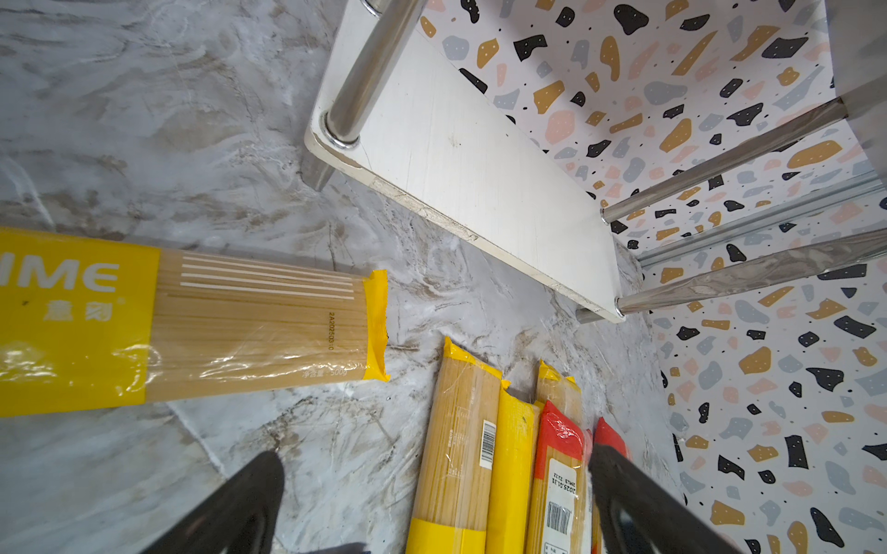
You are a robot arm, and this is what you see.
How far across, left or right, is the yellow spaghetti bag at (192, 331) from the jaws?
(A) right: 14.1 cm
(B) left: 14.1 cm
B
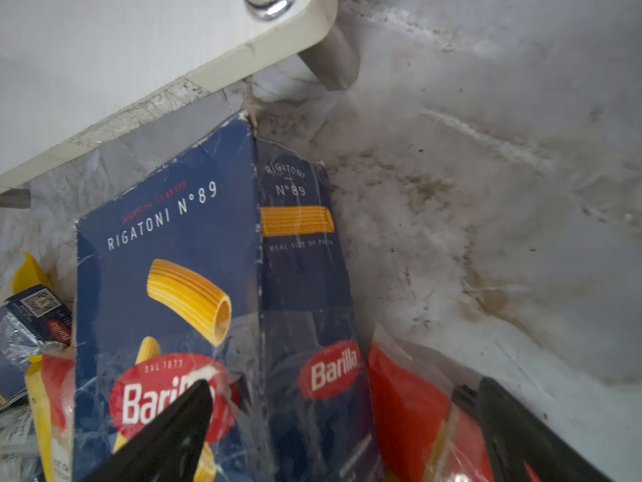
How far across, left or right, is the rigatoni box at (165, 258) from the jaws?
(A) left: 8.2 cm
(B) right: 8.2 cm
A
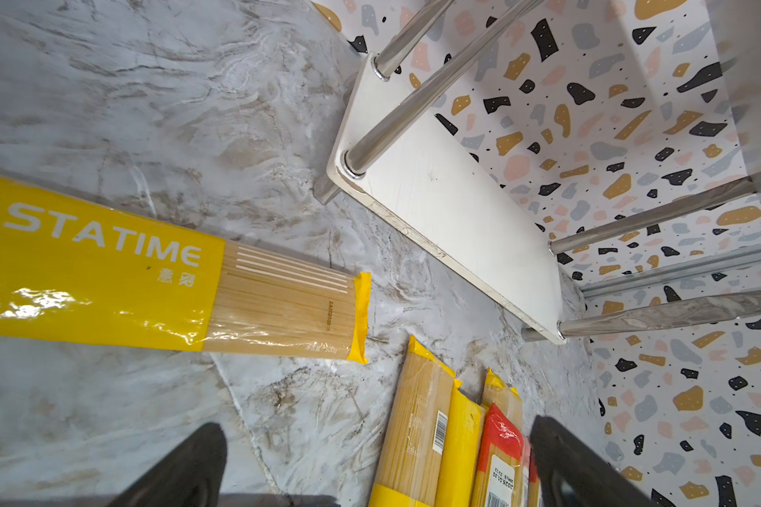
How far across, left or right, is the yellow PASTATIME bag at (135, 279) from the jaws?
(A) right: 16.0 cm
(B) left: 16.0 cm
B
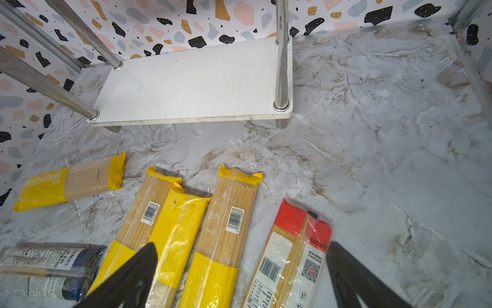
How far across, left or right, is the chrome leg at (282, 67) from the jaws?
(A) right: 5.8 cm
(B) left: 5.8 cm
A
